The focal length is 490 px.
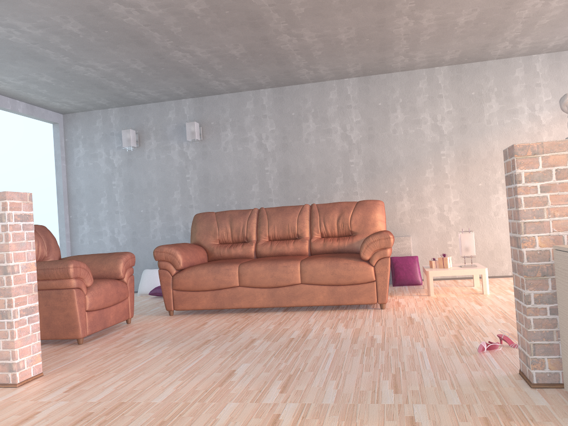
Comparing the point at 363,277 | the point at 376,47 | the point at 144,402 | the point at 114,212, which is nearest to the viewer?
the point at 144,402

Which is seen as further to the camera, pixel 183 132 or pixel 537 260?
pixel 183 132

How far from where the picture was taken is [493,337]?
3.00m

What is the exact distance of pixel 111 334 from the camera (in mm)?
3886

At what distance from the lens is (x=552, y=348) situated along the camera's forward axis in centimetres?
210

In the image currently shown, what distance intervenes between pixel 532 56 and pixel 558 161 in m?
4.07

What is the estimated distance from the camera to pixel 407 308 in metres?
4.13

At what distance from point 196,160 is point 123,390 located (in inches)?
164

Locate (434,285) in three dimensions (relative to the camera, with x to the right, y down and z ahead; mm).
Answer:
(1617, 783, 5281)

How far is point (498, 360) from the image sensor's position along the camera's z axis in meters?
2.54

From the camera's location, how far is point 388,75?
5833 mm

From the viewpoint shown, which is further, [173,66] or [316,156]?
[316,156]

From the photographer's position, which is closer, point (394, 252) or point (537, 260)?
point (537, 260)

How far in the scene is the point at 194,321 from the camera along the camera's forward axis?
4.16 meters

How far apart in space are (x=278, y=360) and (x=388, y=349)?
654 millimetres

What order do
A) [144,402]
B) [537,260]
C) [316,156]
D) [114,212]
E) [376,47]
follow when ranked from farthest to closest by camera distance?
[114,212] > [316,156] > [376,47] > [144,402] > [537,260]

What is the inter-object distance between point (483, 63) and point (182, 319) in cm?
432

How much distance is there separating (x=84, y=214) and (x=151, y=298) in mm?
1681

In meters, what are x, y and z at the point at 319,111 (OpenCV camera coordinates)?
(0.43, -1.23, 6.00)

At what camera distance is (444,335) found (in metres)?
3.13

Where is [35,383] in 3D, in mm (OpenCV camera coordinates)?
(-1360, 932, 2689)

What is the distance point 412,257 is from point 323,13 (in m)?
2.86

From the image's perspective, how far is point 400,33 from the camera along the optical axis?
458 centimetres
